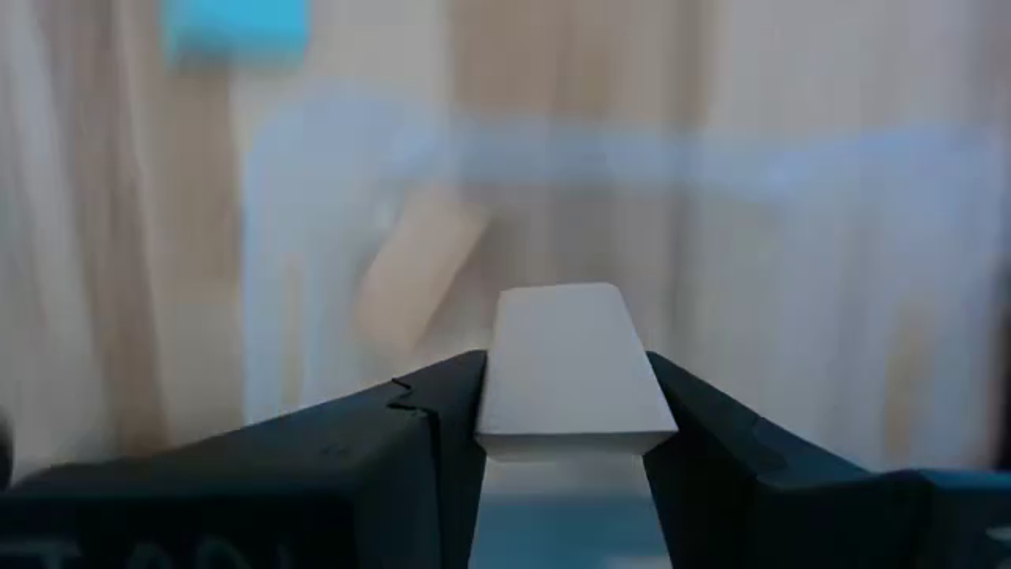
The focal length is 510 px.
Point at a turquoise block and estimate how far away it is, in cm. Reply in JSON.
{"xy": [218, 29], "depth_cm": 20.4}
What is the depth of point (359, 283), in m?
0.218
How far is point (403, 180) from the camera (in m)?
0.212
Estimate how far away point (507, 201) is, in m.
0.213
